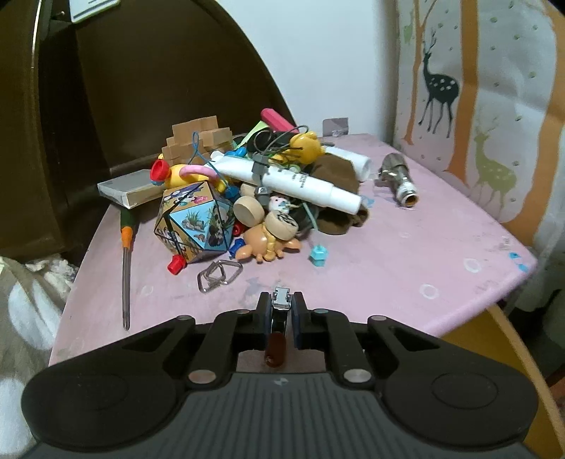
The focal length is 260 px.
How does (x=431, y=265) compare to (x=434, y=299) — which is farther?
(x=431, y=265)

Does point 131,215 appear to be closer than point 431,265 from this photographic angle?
No

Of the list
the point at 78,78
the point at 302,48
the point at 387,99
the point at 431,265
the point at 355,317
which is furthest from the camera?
the point at 387,99

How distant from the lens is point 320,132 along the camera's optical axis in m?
0.475

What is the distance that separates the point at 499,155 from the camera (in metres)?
0.211

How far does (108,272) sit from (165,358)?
0.676ft

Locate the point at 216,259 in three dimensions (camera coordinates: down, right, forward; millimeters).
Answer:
(21, -55, 225)

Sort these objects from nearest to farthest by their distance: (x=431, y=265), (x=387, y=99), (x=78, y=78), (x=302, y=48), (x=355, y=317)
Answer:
(x=355, y=317) → (x=431, y=265) → (x=78, y=78) → (x=302, y=48) → (x=387, y=99)

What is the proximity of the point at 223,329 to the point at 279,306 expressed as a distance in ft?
0.134

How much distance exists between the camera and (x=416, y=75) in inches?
12.11

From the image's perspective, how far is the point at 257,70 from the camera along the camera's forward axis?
0.350m

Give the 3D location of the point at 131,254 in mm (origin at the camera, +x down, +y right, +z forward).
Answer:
(19, -150, 237)

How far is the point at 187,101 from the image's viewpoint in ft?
1.161

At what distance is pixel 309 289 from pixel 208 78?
0.339 m

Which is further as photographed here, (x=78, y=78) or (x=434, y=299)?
(x=78, y=78)

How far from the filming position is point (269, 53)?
36.0 cm

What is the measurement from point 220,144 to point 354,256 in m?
0.173

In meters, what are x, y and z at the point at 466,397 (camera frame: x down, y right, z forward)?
(0.038, 0.044, 0.042)

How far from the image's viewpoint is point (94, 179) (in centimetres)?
31.5

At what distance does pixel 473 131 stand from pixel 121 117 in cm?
49.4

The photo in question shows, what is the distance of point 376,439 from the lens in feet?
0.124

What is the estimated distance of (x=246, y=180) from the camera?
0.727 feet

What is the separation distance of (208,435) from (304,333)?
0.191 feet
